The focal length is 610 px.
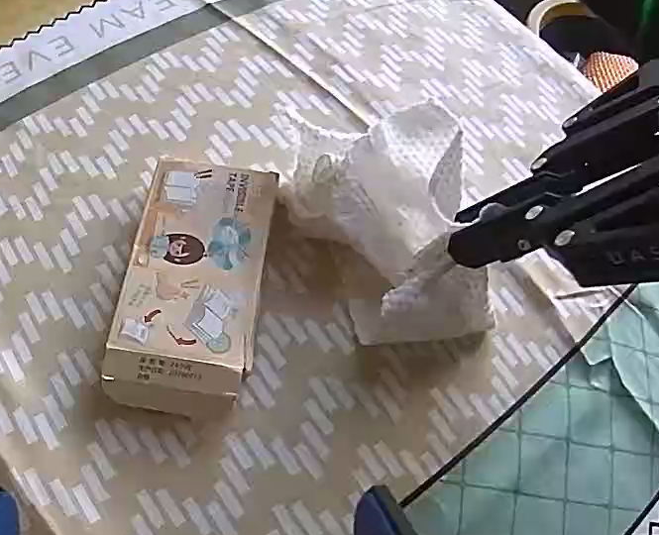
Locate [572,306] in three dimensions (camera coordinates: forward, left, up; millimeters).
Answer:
(291, -124, -16)

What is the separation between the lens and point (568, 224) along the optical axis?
204 mm

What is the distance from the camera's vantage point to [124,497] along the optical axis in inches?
8.45

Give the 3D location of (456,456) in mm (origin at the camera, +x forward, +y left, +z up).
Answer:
(246, -56, -77)

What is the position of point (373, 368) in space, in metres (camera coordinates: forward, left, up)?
(0.259, -0.019, -0.042)

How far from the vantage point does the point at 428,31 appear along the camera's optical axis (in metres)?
0.384

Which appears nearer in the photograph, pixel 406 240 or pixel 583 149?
pixel 583 149

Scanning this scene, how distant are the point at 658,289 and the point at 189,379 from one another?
25.8 centimetres

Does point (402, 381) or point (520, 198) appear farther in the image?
point (402, 381)

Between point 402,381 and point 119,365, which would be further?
point 402,381

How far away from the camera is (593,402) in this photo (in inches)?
10.57

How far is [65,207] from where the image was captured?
27.6 cm

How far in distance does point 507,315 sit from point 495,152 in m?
0.102

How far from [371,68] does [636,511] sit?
27.7 cm

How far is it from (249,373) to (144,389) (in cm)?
4.2

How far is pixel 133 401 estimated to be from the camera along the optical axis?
22.9 centimetres

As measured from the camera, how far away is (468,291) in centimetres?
25.7

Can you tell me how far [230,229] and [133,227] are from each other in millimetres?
49

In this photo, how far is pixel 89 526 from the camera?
0.674ft

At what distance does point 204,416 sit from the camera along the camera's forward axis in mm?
233

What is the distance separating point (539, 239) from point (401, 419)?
0.094m
